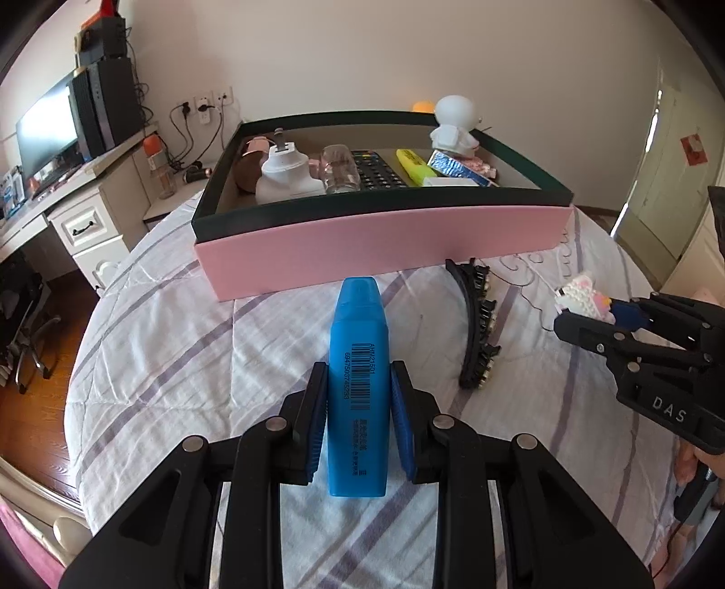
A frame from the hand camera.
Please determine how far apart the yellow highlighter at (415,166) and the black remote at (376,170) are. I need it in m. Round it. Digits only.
0.05
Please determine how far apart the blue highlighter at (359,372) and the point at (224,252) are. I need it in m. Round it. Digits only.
0.10
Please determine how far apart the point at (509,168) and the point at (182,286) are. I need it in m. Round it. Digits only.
0.32
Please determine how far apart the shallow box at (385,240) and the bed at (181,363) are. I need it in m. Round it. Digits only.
0.14
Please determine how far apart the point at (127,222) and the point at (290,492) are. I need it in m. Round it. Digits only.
1.01
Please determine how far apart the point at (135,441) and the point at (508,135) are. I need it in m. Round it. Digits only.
1.82
